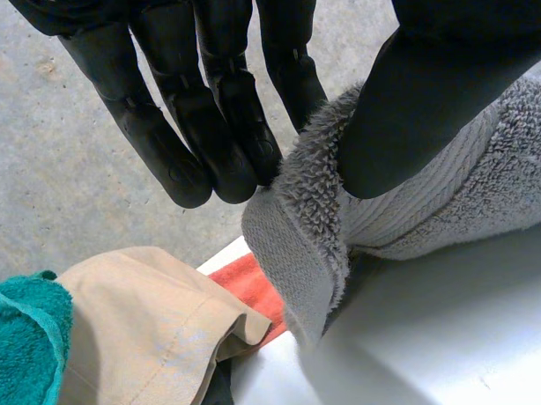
Distance from the spot at (123, 323) to the spot at (62, 243)? (Unit: cm) No need to be exact.
Somewhere around 40cm.
the camera and the spot at (62, 243) less than 80cm apart?
yep
Estimate depth: the spot at (219, 67). (Unit: cm) No need to be exact.
13cm or so.
From where this photo was taken, how far away is the spot at (392, 389)? (Unit: cm) No need to be exact.
That's 19cm.
Tell me the distance from the viewpoint to the spot at (100, 211). (Unit: cm) No need to be exact.
I'd estimate 59cm.
Determine whether the spot at (123, 323) or the spot at (425, 373) is closer to the camera.
The spot at (425, 373), by the look of it.
